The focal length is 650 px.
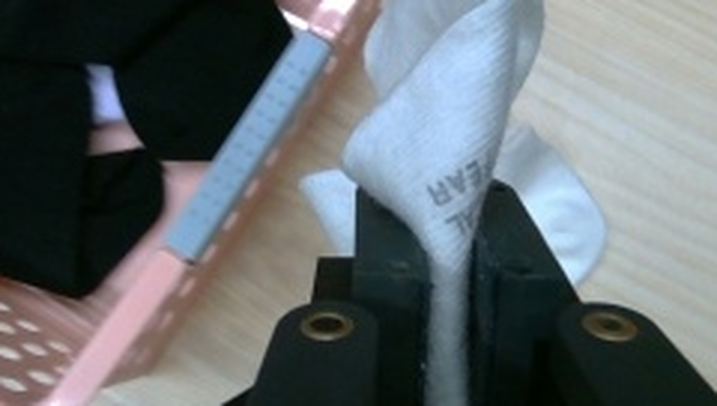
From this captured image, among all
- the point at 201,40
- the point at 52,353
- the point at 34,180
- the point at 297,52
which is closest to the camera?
the point at 297,52

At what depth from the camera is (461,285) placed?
0.08 metres

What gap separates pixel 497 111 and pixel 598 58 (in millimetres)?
222

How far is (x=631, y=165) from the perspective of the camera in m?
0.27

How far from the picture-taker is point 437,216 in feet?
0.28

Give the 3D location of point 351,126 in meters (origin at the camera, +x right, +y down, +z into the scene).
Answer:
(-0.003, -0.033, 0.280)

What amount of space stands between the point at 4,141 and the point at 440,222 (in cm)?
23.3

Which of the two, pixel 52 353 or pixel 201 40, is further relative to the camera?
pixel 201 40

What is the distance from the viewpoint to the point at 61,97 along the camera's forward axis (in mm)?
268

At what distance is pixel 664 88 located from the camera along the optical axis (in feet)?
0.90

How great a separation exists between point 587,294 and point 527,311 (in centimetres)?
20.1

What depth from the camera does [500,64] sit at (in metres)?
0.08

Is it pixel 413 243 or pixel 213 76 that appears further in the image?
pixel 213 76

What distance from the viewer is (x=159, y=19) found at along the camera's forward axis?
0.909ft

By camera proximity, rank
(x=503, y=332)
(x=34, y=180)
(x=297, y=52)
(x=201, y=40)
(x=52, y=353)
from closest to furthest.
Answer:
(x=503, y=332) → (x=297, y=52) → (x=52, y=353) → (x=34, y=180) → (x=201, y=40)

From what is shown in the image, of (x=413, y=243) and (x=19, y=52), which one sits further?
(x=19, y=52)

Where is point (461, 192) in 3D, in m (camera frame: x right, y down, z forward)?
(0.013, -0.001, 0.083)

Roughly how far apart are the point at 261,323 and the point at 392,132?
0.639 feet

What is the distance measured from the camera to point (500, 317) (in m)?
0.07

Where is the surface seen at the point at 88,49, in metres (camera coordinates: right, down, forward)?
(-0.112, -0.064, 0.270)

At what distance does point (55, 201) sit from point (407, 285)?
22.1 cm

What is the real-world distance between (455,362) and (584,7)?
24.2 cm

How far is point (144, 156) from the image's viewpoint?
27.7cm
